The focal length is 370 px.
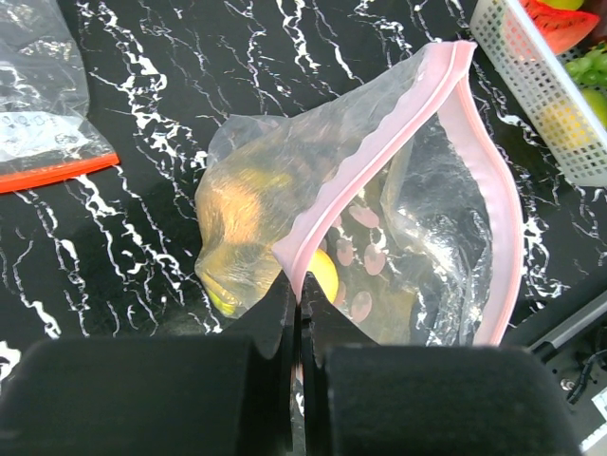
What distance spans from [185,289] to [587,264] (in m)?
0.528

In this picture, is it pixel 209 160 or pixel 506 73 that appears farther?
pixel 506 73

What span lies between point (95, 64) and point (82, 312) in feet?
0.981

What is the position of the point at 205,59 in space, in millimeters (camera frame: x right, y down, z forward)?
(-127, -219, 469)

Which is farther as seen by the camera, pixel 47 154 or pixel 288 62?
pixel 288 62

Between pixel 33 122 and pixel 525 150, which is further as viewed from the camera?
pixel 525 150

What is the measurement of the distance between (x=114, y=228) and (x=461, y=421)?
46.1cm

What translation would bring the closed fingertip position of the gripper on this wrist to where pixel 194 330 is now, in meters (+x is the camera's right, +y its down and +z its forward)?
(-0.124, 0.094, 0.275)

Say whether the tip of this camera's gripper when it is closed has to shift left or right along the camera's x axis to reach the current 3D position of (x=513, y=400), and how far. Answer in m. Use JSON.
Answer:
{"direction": "right", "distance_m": 0.020}

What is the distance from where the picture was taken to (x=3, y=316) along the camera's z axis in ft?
1.315

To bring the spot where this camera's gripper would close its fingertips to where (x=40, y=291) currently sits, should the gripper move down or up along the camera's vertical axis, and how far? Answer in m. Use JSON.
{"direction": "down", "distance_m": 0.047}

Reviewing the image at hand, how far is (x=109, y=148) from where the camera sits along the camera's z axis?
17.11 inches

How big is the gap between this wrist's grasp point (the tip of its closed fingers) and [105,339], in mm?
116

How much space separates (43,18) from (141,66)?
0.118 m

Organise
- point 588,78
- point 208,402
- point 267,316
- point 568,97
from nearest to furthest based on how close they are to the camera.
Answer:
point 208,402 < point 267,316 < point 568,97 < point 588,78

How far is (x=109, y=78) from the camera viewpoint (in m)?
0.451

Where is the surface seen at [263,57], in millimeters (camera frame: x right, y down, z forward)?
(-54, -226, 479)

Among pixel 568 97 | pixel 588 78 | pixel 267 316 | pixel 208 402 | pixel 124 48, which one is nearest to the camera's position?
pixel 208 402

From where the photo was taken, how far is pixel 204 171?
17.72 inches

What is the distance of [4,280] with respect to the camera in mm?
406

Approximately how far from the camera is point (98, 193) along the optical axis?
1.414 feet

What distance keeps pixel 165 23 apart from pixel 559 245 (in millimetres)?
596

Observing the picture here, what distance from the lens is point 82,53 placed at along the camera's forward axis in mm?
451

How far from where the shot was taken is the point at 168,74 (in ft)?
1.511

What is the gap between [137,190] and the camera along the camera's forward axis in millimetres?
437

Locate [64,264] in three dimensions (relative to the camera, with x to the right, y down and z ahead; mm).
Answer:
(-272, 38, 416)

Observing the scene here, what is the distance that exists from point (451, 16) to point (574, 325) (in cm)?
45.5
